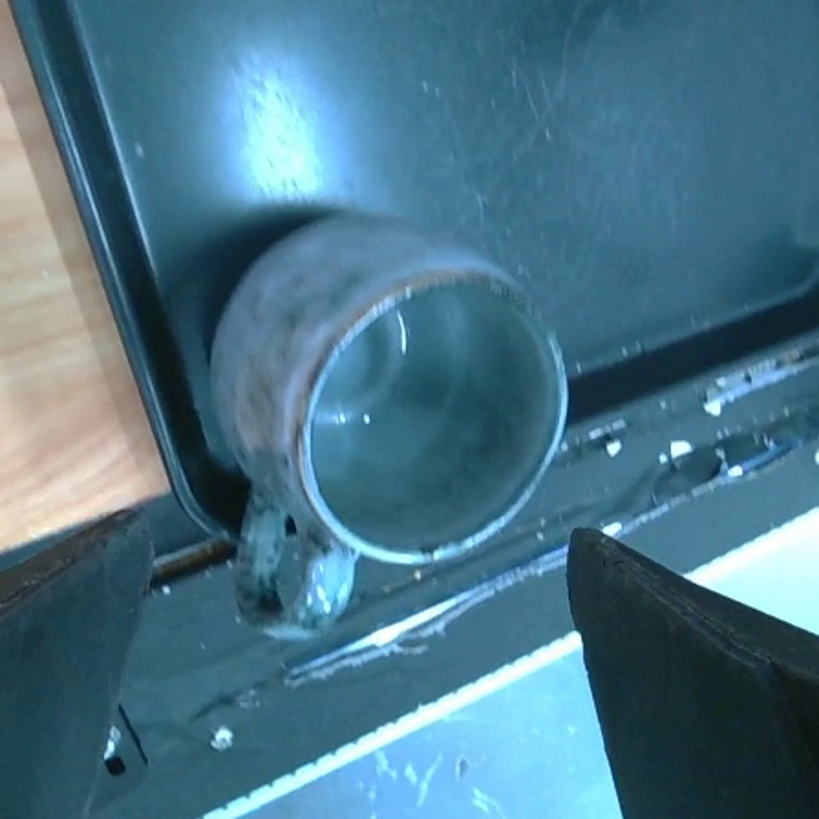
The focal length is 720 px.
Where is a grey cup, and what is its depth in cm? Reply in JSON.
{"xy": [390, 382], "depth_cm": 26.1}
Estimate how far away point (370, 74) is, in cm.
23.0
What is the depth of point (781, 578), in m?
0.428
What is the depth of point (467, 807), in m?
0.382
